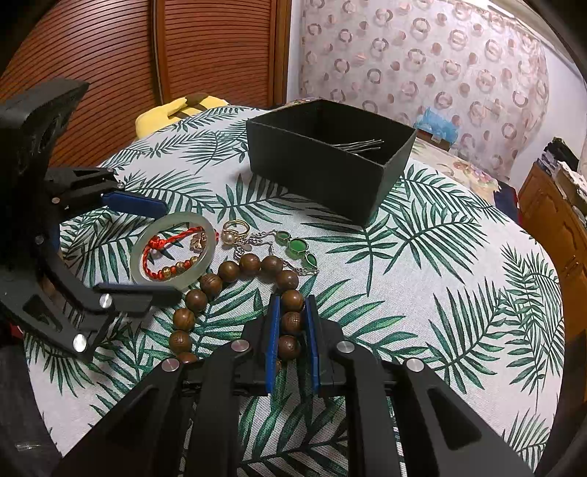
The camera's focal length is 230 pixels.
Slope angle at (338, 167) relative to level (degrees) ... 90
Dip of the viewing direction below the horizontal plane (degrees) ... 49
